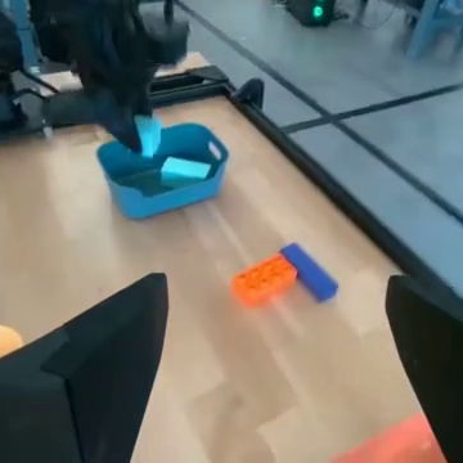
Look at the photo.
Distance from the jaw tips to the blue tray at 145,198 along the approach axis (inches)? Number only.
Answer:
14.8
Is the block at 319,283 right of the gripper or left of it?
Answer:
right
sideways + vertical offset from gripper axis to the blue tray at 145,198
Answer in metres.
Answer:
left 0.115, down 0.085
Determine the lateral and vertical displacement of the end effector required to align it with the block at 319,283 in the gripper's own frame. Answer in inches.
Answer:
right 3.2, down 6.3
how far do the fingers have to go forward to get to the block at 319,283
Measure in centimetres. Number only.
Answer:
30.4
